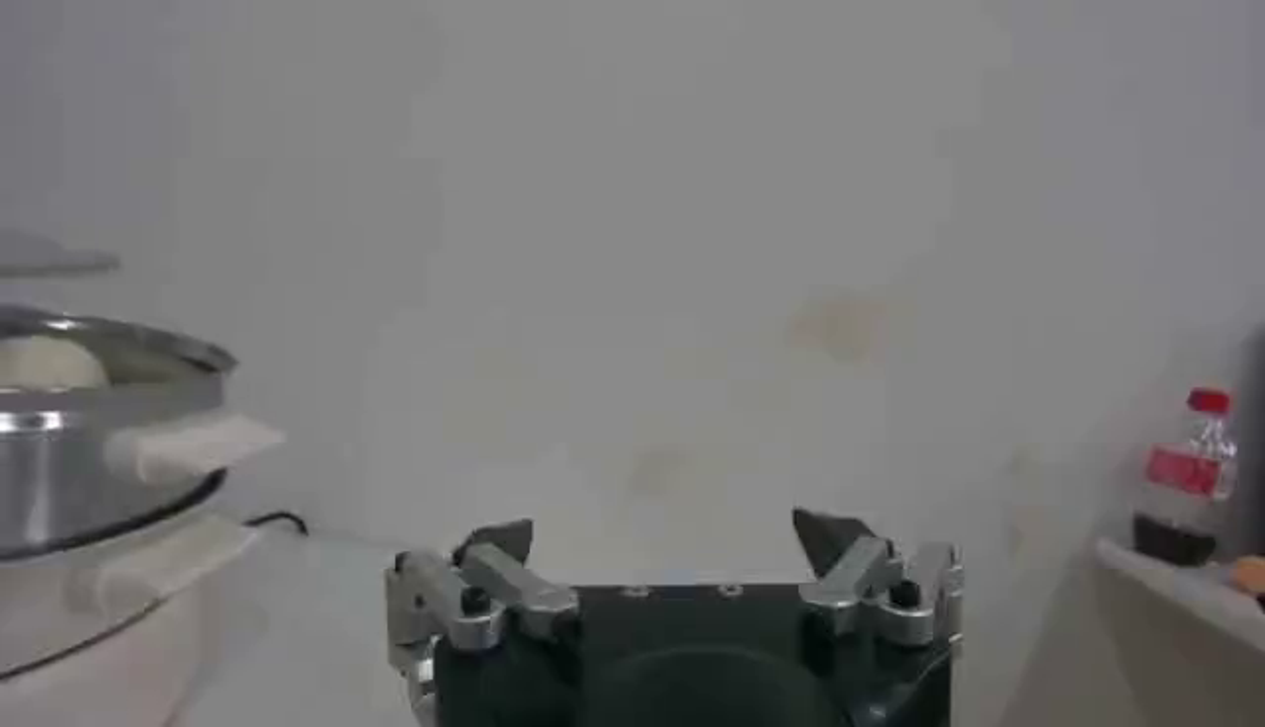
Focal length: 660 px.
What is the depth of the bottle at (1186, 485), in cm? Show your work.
True size ~ 15.8 cm
Opposite edges: (1166, 559), (1214, 390)
Apparent size = sqrt((1214 - 1166)**2 + (559 - 390)**2) = 176 px
Distance from the camera = focal length * true size / apparent size = 660 * 15.8 / 176 = 59.2 cm
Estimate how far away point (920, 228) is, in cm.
62.4
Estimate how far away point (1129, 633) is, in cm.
65.5
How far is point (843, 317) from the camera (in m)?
0.638
